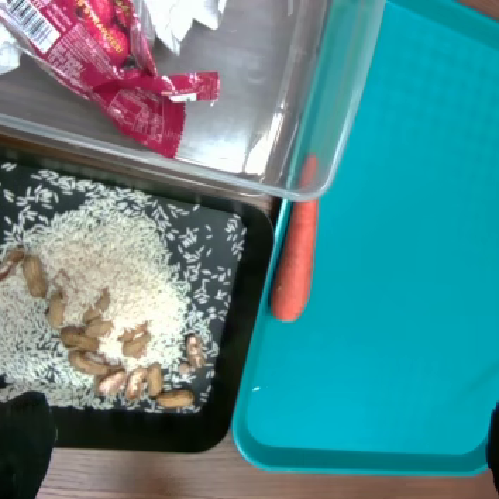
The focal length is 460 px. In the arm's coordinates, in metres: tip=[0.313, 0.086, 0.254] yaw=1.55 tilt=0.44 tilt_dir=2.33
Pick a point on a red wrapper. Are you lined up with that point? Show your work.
Red wrapper: at (83, 35)
Spot straight below the gripper: (158, 249)
Error right in the picture: about -0.043 m
Error up in the picture: about 0.135 m
Picture right, in the arm's axes = (cos(yaw), sin(yaw)) = (cos(1.55), sin(1.55)) = (0.021, 1.000)
Picture up, in the arm's axes = (-sin(yaw), cos(yaw)) = (-1.000, 0.021)
Move = error right * picture right + error up * picture up = -0.043 * (0.021, 1.000) + 0.135 * (-1.000, 0.021) = (-0.136, -0.040) m
New position = tip + move = (0.313, 0.086) + (-0.136, -0.040) = (0.177, 0.046) m
Distance to move = sqrt((-0.136)^2 + (-0.040)^2) = 0.142 m
Lined up (within 0.02 m)? 0.142 >= 0.02, so no
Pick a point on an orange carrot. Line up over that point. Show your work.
Orange carrot: at (296, 255)
Spot straight below the gripper: (158, 249)
Error right in the picture: about 0.102 m
Error up in the picture: about -0.005 m
Picture right, in the arm's axes = (cos(yaw), sin(yaw)) = (cos(1.55), sin(1.55)) = (0.021, 1.000)
Picture up, in the arm's axes = (-sin(yaw), cos(yaw)) = (-1.000, 0.021)
Move = error right * picture right + error up * picture up = 0.102 * (0.021, 1.000) + (-0.005) * (-1.000, 0.021) = (0.007, 0.102) m
New position = tip + move = (0.313, 0.086) + (0.007, 0.102) = (0.320, 0.188) m
Distance to move = sqrt(0.007^2 + 0.102^2) = 0.102 m
Lined up to begin with (within 0.02 m)? 0.102 >= 0.02, so no
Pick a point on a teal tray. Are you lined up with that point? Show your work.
Teal tray: at (378, 379)
Spot straight below the gripper: (158, 249)
Error right in the picture: about 0.193 m
Error up in the picture: about -0.128 m
Picture right, in the arm's axes = (cos(yaw), sin(yaw)) = (cos(1.55), sin(1.55)) = (0.021, 1.000)
Picture up, in the arm's axes = (-sin(yaw), cos(yaw)) = (-1.000, 0.021)
Move = error right * picture right + error up * picture up = 0.193 * (0.021, 1.000) + (-0.128) * (-1.000, 0.021) = (0.132, 0.190) m
New position = tip + move = (0.313, 0.086) + (0.132, 0.190) = (0.445, 0.276) m
Distance to move = sqrt(0.132^2 + 0.190^2) = 0.231 m
Lined up (within 0.02 m)? 0.231 >= 0.02, so no
